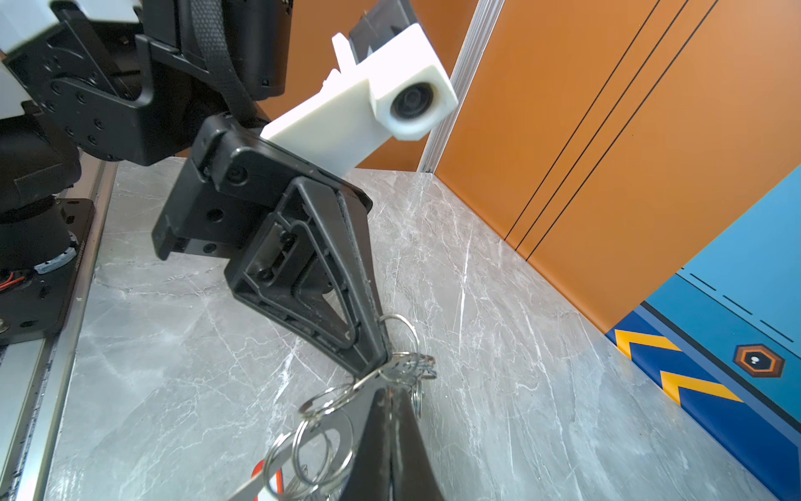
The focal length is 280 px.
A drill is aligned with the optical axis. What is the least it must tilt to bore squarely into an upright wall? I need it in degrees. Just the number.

35

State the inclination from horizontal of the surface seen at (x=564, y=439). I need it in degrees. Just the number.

0

